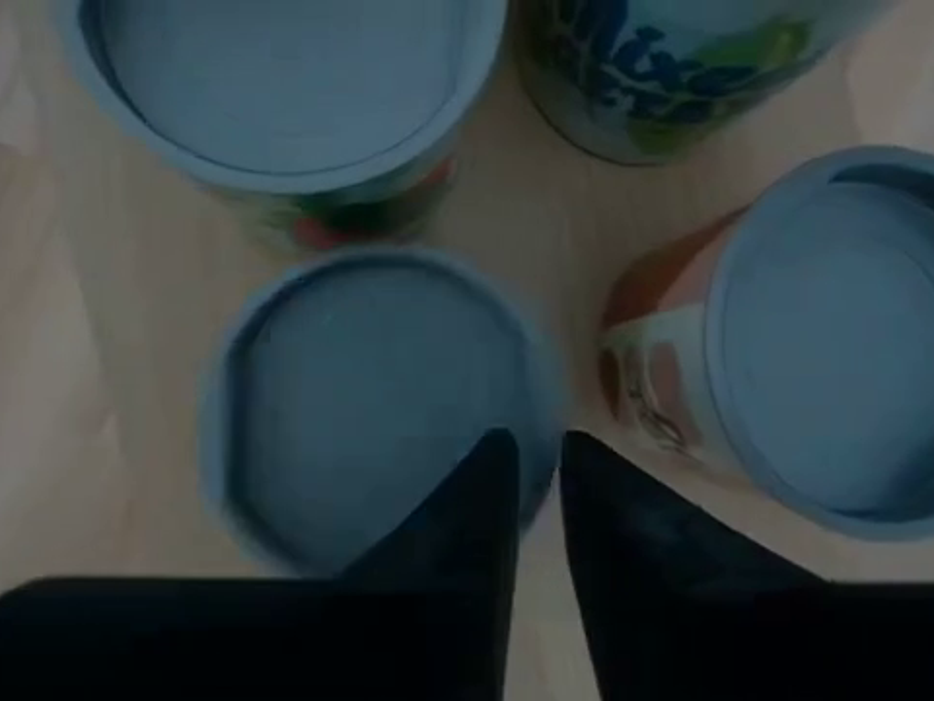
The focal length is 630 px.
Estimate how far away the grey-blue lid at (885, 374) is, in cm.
10.3
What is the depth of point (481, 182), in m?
0.15
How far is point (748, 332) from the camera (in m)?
0.10
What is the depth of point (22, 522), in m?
0.27
